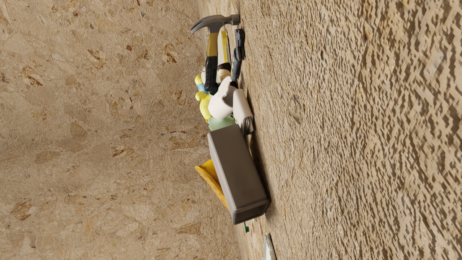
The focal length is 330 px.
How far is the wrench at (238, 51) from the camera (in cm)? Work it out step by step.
Edges: (240, 28), (235, 81)
True size across the view ~ 14.4 cm
Size in the image = sqrt((240 - 235)**2 + (81 - 28)**2) = 53 px
Distance from the camera = focal length * true size / size in the image = 330 * 14.4 / 53 = 89.7 cm
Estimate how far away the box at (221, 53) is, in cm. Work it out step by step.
Edges: (226, 31), (204, 83)
True size across the view ~ 19.7 cm
Size in the image = sqrt((226 - 204)**2 + (83 - 31)**2) = 56 px
Distance from the camera = focal length * true size / size in the image = 330 * 19.7 / 56 = 116.1 cm
